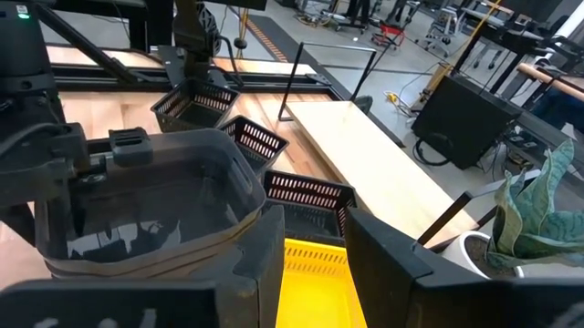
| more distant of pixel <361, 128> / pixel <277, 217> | pixel <361, 128> |
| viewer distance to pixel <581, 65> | 95.2 inches |
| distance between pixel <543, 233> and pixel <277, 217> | 16.0 inches |
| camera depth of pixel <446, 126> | 93.9 inches |
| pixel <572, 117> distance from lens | 94.2 inches |
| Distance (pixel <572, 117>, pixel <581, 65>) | 17.4 inches |
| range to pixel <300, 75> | 34.1 inches |
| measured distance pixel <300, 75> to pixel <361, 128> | 11.6 inches |
